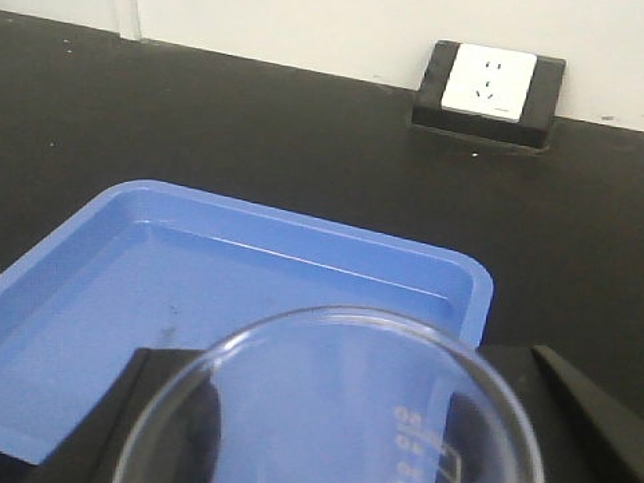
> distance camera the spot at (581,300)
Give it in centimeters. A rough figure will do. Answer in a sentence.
Looking through the camera, the spot at (581,300) is about 50 centimeters away.
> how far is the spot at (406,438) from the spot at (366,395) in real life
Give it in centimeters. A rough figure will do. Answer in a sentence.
As the crow flies, the spot at (366,395) to the spot at (406,438) is 1 centimeter.
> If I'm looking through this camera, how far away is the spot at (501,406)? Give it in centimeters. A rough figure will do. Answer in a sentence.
The depth of the spot at (501,406) is 9 centimeters.
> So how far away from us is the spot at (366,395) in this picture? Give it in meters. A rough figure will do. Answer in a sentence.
The z-distance from the camera to the spot at (366,395) is 0.11 meters.
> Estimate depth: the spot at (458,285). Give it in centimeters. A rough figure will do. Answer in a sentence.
The spot at (458,285) is at a depth of 48 centimeters.
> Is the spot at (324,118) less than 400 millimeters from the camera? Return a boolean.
false
